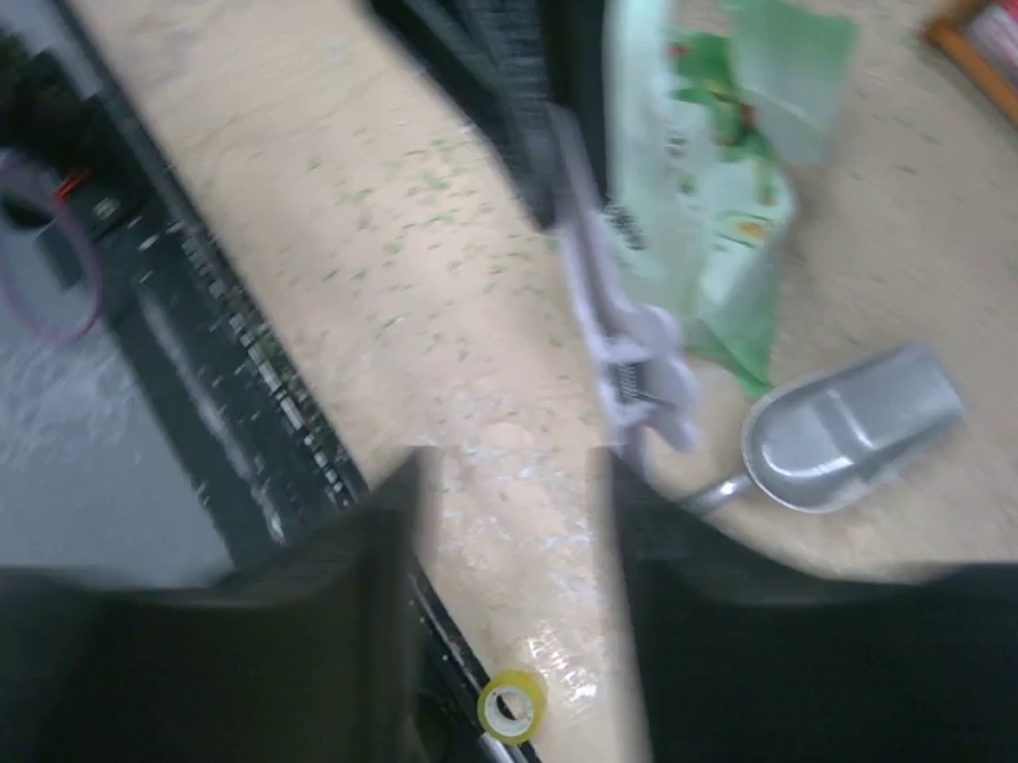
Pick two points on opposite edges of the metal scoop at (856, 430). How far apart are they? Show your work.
Actual size: about 16.9 cm
Endpoints: (704, 489), (956, 392)
Apparent size = sqrt((956 - 704)^2 + (489 - 392)^2) = 270 px
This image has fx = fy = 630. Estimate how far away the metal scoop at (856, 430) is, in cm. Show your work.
Depth = focal length * actual size / apparent size = 630 * 16.9 / 270 = 39.4 cm
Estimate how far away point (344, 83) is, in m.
0.539
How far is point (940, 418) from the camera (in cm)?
39.5
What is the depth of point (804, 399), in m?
0.430
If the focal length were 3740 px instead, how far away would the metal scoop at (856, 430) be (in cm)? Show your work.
Depth = focal length * actual size / apparent size = 3740 * 16.9 / 270 = 234.1 cm
